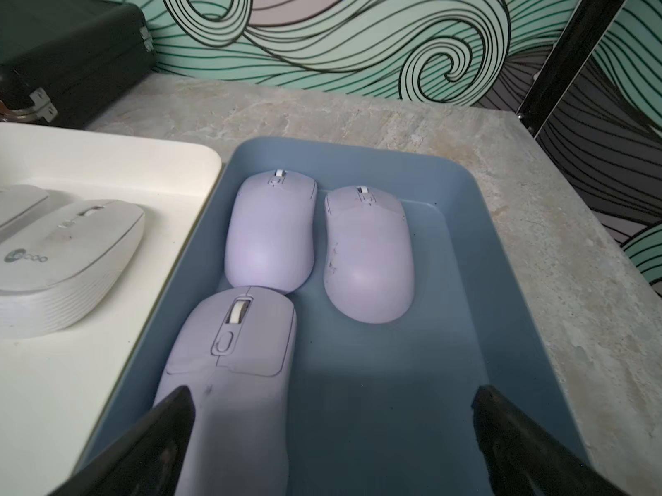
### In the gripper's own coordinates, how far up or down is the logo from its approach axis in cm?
Up 1.9cm.

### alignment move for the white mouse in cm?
Left 14.3cm; up 1.5cm.

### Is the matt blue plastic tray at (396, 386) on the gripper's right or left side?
Right.

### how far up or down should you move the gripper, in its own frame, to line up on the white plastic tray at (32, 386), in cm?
Down 3.2cm.

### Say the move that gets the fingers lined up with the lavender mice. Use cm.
Left 3.4cm; up 1.6cm.

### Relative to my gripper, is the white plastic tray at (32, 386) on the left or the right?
Left.

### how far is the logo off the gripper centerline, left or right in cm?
Left 15.8cm.

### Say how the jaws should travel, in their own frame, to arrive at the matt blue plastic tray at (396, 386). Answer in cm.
Right 4.0cm; down 5.0cm; forward 4.7cm.

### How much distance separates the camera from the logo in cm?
14.5cm.

